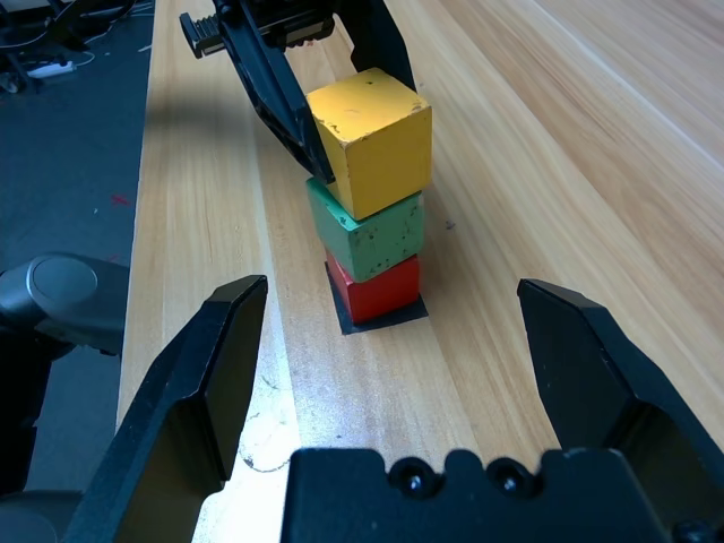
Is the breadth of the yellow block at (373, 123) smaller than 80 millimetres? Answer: yes
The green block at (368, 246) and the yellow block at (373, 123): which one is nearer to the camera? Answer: the yellow block
